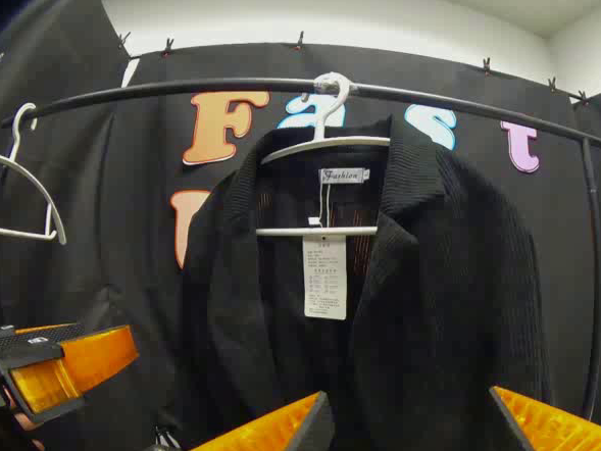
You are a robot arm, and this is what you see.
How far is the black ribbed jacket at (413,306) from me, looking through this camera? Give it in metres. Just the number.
0.221
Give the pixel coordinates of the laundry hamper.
laundry hamper not visible
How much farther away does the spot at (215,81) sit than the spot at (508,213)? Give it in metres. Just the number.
0.147
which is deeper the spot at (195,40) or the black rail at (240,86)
spot at (195,40)
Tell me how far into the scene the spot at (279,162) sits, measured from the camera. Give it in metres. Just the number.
0.370
